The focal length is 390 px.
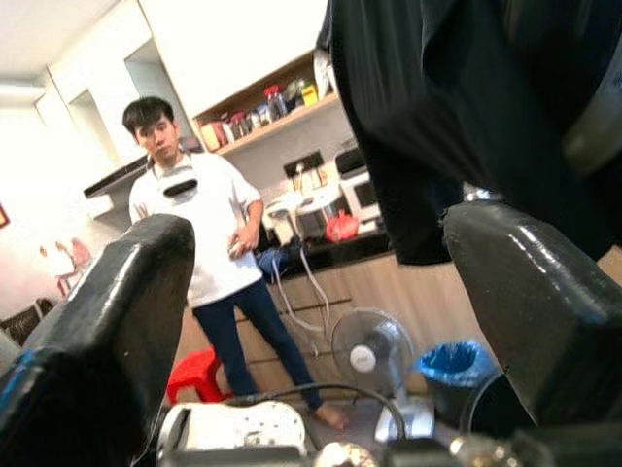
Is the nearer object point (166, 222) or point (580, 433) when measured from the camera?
point (580, 433)

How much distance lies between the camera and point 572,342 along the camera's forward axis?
6.1 centimetres

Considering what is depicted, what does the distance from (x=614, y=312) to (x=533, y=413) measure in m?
0.028

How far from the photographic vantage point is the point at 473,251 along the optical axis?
0.088 meters

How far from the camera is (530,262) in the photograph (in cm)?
6.8

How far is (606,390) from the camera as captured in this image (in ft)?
0.198

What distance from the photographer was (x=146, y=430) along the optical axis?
0.071 m

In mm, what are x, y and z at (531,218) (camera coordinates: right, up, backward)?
(43, 2, -77)

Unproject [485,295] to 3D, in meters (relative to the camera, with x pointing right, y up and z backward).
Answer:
(0.038, -0.015, -0.085)

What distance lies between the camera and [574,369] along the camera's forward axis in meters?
0.062

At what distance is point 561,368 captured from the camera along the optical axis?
2.51 inches

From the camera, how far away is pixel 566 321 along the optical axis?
0.062 m

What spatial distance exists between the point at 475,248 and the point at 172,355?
0.070m

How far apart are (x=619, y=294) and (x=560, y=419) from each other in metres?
0.025

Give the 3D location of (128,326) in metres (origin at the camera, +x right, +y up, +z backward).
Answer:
(-0.029, -0.016, -0.063)

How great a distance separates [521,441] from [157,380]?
0.063 meters

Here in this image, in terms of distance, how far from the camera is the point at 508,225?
7.6cm

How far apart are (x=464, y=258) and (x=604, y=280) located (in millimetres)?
34

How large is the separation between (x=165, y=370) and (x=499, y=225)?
0.241ft
